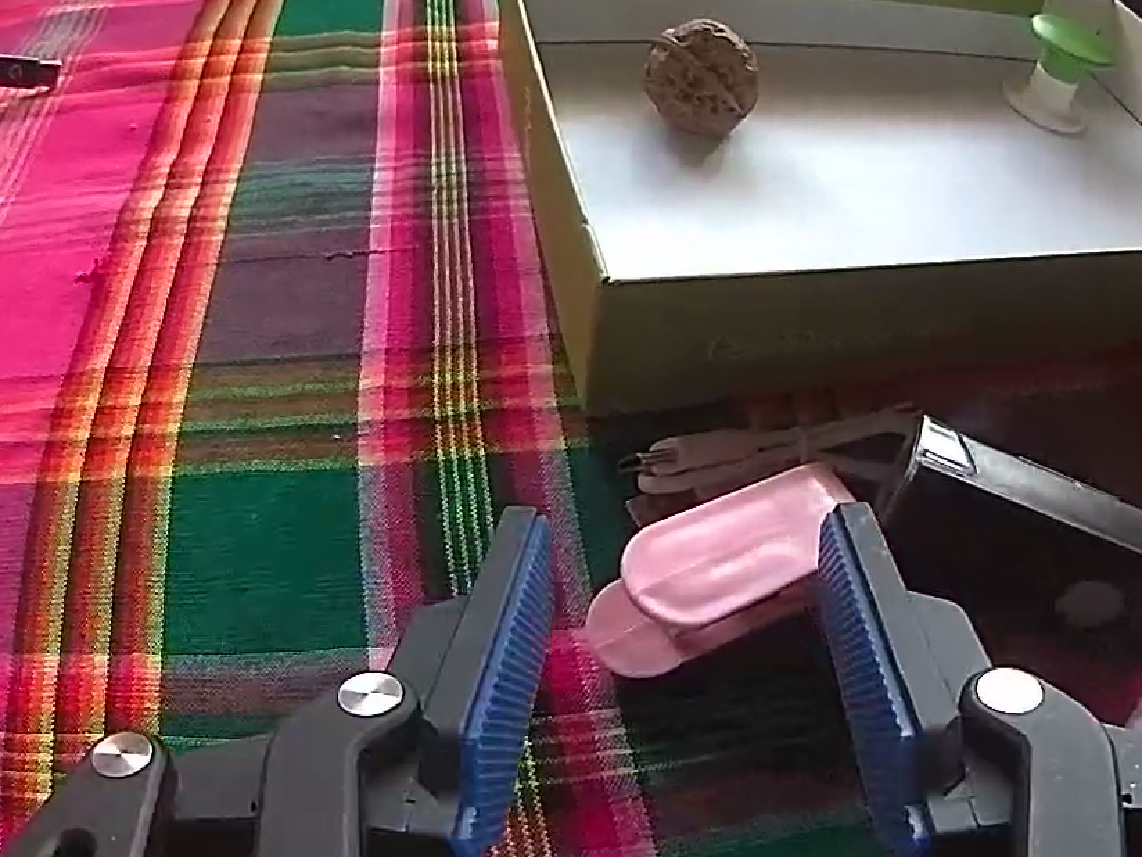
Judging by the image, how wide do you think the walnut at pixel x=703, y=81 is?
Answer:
About 1.2 in
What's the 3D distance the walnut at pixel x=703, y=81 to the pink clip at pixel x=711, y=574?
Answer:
About 5.5 in
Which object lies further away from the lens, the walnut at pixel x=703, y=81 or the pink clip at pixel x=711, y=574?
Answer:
The walnut
